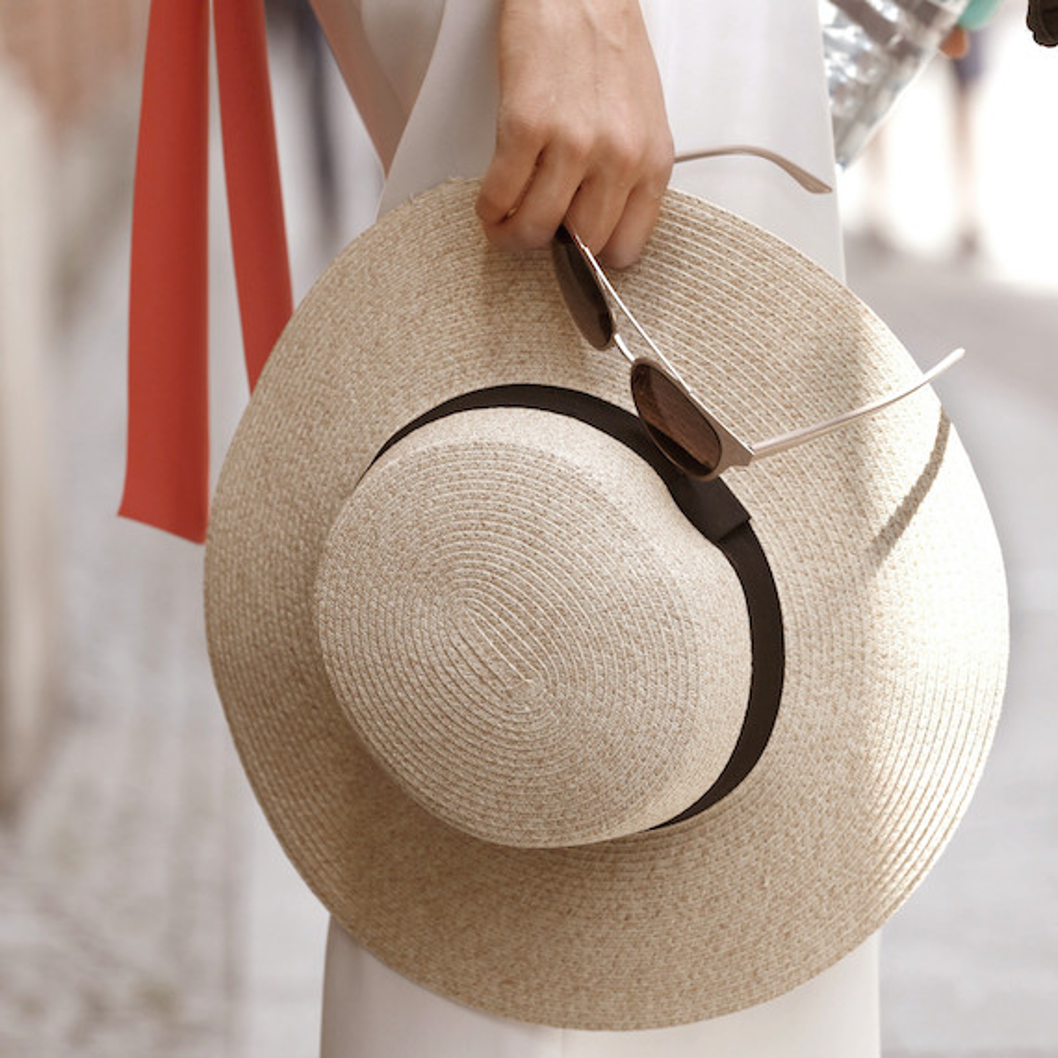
Input: How much distance separates the camera from the point at <502, 869>?
[A] 31.9 cm
[B] 57.4 cm
[C] 103.3 cm
Output: [C]
Input: Estimate the camera's range to the sunglass lens seen at <581, 290>.
[A] 182.8 cm
[B] 94.7 cm
[C] 352.7 cm
Output: [B]
Input: depth from camera for the sunglasses temple arm seen at <854, 414>
[A] 93.3 cm
[B] 53.7 cm
[C] 162.0 cm
Output: [A]
Input: What's the length of the vector from the hat crown seen at <533, 630> to the sunglasses seen at <670, 388>?
[A] 6.4 cm
[B] 20.4 cm
[C] 11.4 cm
Output: [C]
Input: depth from camera for the sunglasses
[A] 173.0 cm
[B] 48.7 cm
[C] 91.8 cm
Output: [C]
Input: camera to the hat crown distance pls
[A] 169.9 cm
[B] 50.4 cm
[C] 311.9 cm
[D] 92.5 cm
Output: [D]
Input: Range to the brown hat band?
[A] 54.1 cm
[B] 94.2 cm
Output: [B]
Input: The straw sun hat is how far from the camera?
[A] 90.8 cm
[B] 178.2 cm
[C] 349.4 cm
[D] 46.3 cm
Output: [A]
